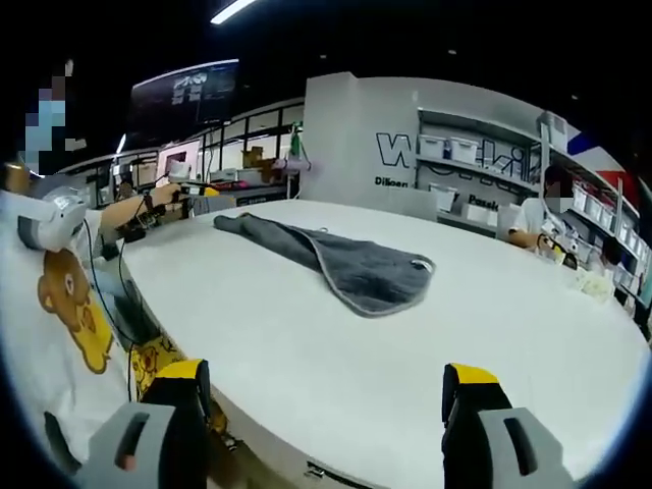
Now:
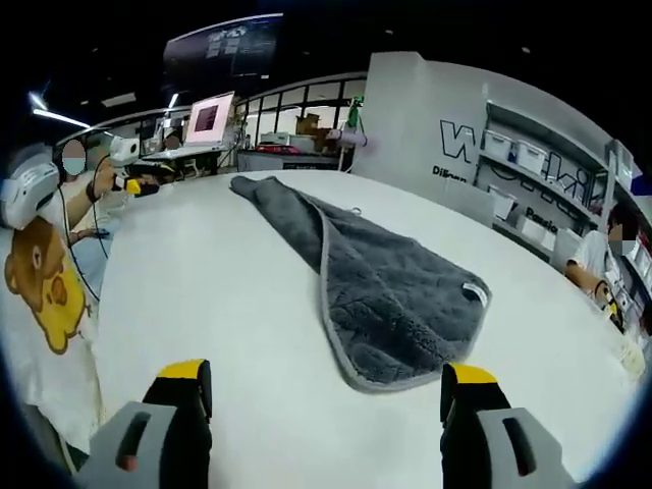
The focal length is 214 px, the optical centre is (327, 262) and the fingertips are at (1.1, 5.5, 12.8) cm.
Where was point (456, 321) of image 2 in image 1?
[412, 280]
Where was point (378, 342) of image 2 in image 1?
[369, 293]
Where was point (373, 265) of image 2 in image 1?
[351, 260]
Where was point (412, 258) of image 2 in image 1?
[373, 253]
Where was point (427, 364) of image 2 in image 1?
[399, 298]
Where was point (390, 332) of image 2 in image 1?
[374, 286]
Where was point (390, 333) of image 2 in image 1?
[374, 287]
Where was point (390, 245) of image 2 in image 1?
[357, 247]
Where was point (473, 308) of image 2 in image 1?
[422, 273]
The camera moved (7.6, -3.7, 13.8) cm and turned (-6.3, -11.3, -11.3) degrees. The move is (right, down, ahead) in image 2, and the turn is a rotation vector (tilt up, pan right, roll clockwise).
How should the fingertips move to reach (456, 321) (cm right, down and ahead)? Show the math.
Same point in image 1: (412, 280)
Lens distortion: too large to triangulate
Depth ≈ 20.9 cm
Right of the camera ≈ 15.0 cm
Down from the camera ≈ 6.9 cm
Offset = (right, down, depth) - fingertips = (15.0, 6.9, 20.9) - (1.1, 5.5, 12.8) = (13.9, 1.4, 8.1) cm
Between the fingers? no
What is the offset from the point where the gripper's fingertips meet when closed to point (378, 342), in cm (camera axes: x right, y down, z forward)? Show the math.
Same point in image 1: (369, 293)
Lens distortion: small
Without the rotation = (369, 293) rotated by (6.3, 11.3, 11.3) degrees = (409, 283)
Disparity in y = 283 - 342 = -59 px
Pixels from centre = 283 - 262 = 21 px
Depth = (focal length · move down - pixels from centre · move ahead) / disparity = (214 · (-3.7) - 21 · 13.8) / (-59) = (-791.8 - 289.8) / (-59) = -1081.6 / (-59) = 18.3 cm
Right of the camera ≈ 4.6 cm
Down from the camera ≈ 7.4 cm
Offset = (right, down, depth) - fingertips = (4.6, 7.4, 18.3) - (1.1, 5.5, 12.8) = (3.5, 1.9, 5.5) cm
Between the fingers? no
